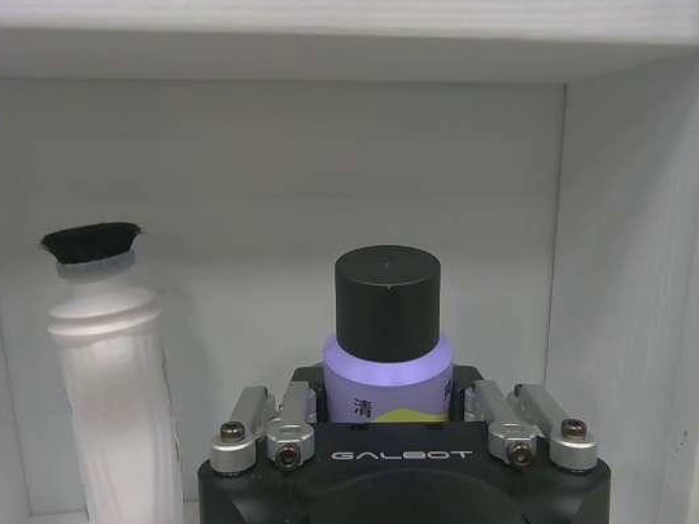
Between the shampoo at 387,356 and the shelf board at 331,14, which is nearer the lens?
Going with the shelf board.
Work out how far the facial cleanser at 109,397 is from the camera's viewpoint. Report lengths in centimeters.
It's about 18.6 cm away.
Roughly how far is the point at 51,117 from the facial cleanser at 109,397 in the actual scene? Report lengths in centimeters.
The distance is about 12.4 cm.
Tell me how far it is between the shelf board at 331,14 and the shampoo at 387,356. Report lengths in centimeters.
roughly 10.1 cm
